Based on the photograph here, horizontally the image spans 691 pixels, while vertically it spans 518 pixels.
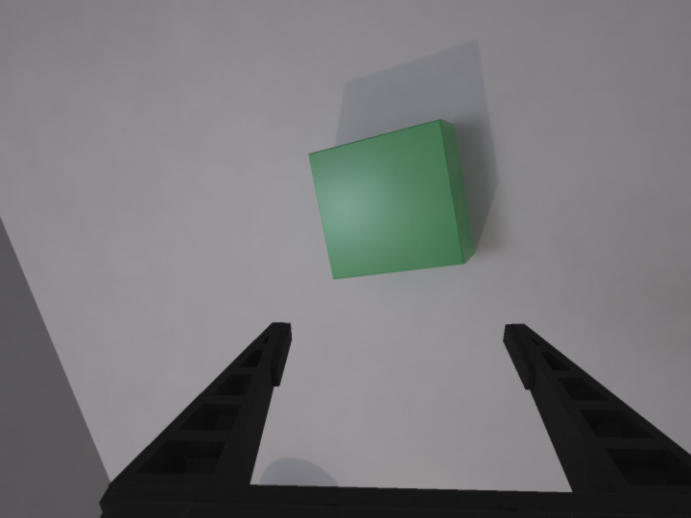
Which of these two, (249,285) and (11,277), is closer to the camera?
(249,285)

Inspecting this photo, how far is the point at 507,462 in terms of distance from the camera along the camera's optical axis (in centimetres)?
30.2

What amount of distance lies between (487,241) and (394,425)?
0.490 ft

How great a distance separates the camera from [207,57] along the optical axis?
34.2cm

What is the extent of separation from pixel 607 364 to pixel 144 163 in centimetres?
37.1

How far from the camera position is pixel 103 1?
374mm

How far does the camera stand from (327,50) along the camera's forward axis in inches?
11.91

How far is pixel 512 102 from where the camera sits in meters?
0.26

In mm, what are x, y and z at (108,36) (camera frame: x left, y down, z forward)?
(194, -182, 378)

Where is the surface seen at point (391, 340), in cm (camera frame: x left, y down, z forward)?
(-3.2, 5.7, 32.1)

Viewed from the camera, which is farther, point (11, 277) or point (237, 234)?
point (11, 277)

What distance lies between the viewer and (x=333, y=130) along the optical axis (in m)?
0.31

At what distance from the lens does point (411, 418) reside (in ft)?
1.07

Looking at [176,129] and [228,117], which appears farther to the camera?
[176,129]

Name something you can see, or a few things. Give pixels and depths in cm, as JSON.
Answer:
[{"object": "box", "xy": [393, 201], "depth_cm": 26.5}]

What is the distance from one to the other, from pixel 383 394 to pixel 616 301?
0.533 feet

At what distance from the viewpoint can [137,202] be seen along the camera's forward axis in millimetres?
399

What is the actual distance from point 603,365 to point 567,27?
0.19 metres
